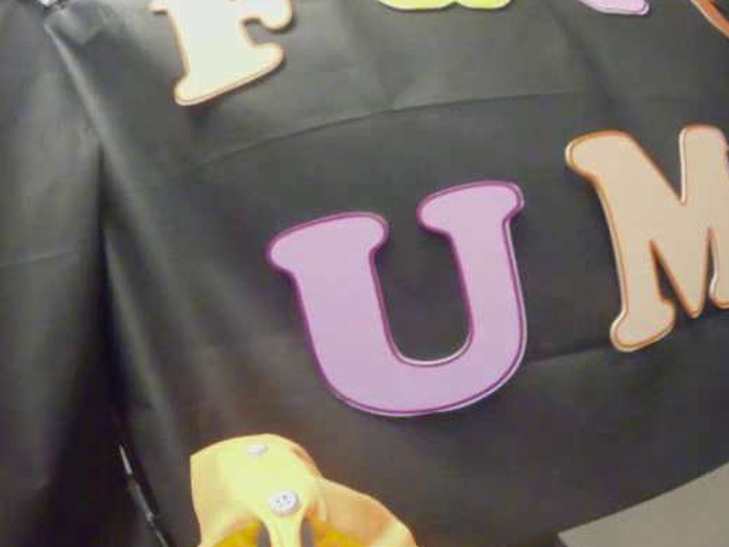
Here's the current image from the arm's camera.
Is pixel (432, 189) more than 100 cm from where the picture was taken? Return a boolean. Answer: false
Seen from the camera, which is farther off, pixel (44, 484) or pixel (178, 136)? Answer: pixel (178, 136)
What distance separates pixel (646, 487) from the camera? Answer: ~50.7 cm
